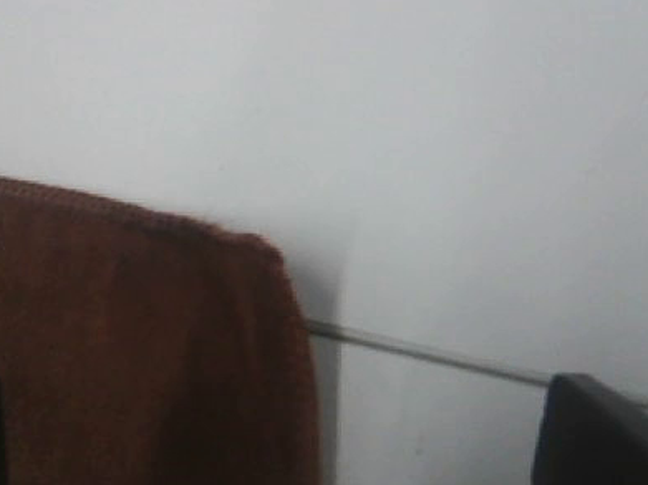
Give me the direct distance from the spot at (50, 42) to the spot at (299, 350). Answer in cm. It comes to 10.0 cm.
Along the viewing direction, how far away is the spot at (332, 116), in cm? 19.1 cm or so.
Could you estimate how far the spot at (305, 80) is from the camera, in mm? The camera is 195 mm from the spot at (305, 80).
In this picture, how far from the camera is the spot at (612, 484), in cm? Somewhere near 10.2 cm.
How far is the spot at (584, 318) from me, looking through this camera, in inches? About 6.8 in from the camera.
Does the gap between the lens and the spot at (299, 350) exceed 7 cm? yep
